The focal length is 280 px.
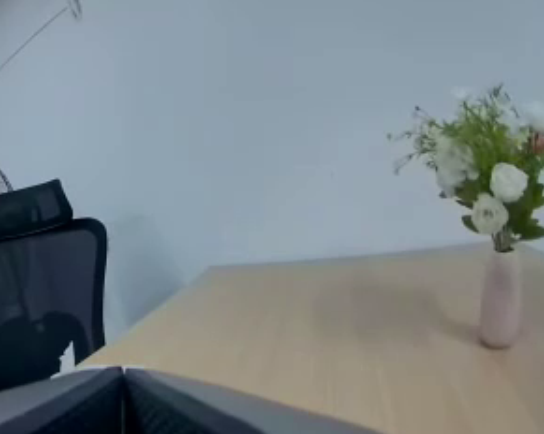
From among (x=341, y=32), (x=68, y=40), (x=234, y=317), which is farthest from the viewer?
(x=68, y=40)

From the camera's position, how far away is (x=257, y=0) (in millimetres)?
912

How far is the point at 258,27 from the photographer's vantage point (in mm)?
923

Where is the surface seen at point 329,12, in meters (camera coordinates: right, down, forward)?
(0.239, -0.650, 0.892)

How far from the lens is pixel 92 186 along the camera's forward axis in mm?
1075

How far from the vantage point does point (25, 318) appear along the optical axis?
576 millimetres

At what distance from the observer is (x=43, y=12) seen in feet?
3.319

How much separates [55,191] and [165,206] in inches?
17.01

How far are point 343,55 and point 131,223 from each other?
98.0 cm

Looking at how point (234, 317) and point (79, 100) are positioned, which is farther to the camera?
point (79, 100)

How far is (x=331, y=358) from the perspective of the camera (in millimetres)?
403

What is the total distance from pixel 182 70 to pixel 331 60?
0.517 meters

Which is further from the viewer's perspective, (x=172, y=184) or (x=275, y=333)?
(x=172, y=184)

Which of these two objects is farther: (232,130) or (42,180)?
(42,180)

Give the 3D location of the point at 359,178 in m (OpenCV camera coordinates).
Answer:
(0.271, -0.115, 0.938)

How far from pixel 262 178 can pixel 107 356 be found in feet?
2.392

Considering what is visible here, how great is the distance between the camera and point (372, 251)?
3.123 ft

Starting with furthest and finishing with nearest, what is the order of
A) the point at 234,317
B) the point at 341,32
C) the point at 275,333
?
the point at 341,32 → the point at 234,317 → the point at 275,333

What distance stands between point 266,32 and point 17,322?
1251mm

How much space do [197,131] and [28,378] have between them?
1018 mm

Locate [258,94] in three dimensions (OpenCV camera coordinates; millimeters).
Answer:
(-23, -406, 950)

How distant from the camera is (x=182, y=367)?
378 mm

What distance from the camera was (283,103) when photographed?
0.943 meters
